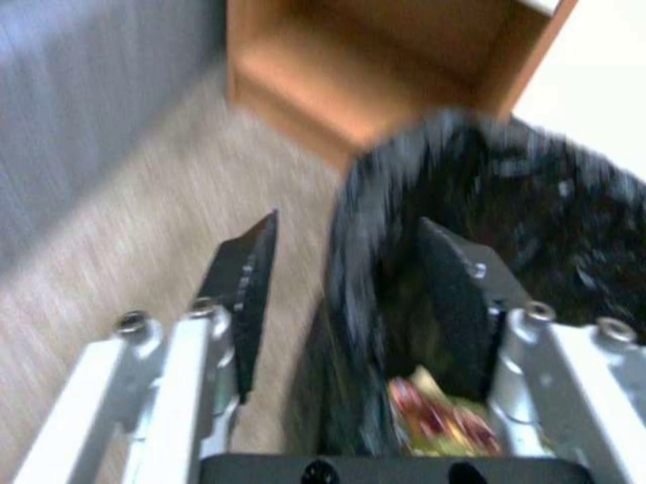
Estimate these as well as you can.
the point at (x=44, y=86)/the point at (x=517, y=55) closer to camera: point at (x=44, y=86)
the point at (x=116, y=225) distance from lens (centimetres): 40.6
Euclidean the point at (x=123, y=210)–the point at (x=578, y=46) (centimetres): 74.5
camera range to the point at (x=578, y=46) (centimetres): 55.6
